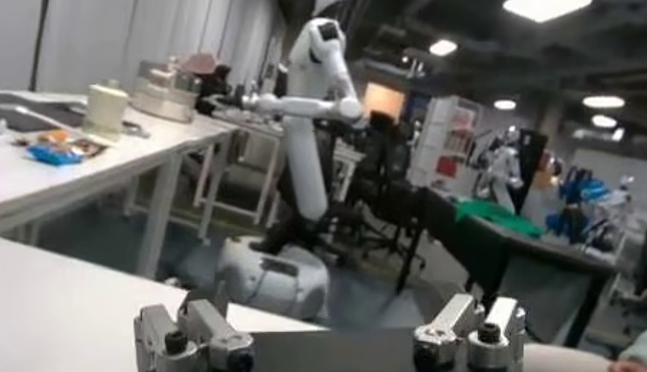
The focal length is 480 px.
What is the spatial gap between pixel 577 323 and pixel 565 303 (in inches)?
4.39

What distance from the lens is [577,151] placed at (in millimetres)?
7062

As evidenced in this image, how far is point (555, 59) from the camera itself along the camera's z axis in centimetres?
694.1

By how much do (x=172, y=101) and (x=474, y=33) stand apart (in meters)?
6.022

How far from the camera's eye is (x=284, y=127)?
2211mm

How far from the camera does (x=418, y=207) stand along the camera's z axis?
3.015m

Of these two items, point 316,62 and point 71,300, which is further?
point 316,62

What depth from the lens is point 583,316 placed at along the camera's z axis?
6.935ft

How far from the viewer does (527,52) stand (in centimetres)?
699.8

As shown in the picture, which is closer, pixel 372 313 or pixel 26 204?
pixel 26 204

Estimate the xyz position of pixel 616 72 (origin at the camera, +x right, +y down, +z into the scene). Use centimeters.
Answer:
(414.9, -160.1, 671.4)

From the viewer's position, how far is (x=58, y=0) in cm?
294.4

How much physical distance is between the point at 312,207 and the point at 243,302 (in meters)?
0.541

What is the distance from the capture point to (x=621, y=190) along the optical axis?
668.2 centimetres

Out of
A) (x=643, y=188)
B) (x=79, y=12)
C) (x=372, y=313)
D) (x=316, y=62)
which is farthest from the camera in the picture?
(x=643, y=188)

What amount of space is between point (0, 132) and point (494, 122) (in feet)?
23.210

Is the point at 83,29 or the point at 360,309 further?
the point at 83,29

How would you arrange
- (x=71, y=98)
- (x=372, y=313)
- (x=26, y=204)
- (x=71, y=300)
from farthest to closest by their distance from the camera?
(x=372, y=313) > (x=71, y=98) > (x=26, y=204) > (x=71, y=300)

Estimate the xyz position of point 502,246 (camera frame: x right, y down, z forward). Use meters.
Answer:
(0.773, 0.260, 2.018)

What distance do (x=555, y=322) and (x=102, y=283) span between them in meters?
2.273

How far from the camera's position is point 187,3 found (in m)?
5.118

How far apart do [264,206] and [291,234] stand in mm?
1598

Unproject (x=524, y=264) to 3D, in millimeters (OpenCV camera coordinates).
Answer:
(1021, 401, 2367)
